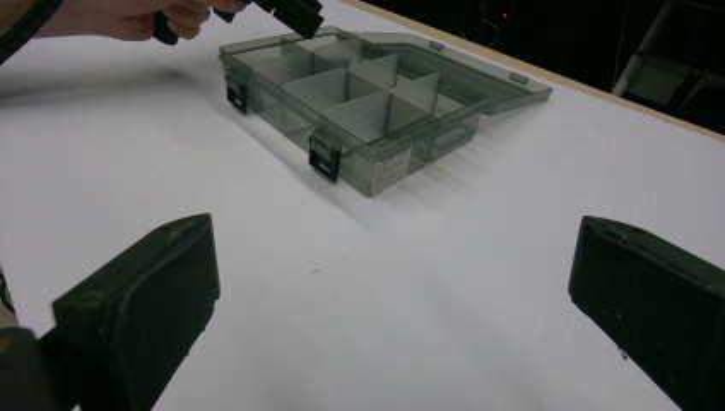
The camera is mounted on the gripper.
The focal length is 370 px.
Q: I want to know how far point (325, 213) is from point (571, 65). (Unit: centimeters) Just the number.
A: 163.3
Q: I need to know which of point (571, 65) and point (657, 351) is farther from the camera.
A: point (571, 65)
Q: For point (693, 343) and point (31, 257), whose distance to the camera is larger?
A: point (31, 257)
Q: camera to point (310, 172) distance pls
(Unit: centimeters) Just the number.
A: 26.7
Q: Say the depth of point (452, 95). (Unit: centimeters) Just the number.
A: 31.5
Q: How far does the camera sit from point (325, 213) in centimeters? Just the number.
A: 23.7
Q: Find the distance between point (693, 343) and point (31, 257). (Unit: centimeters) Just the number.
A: 26.3
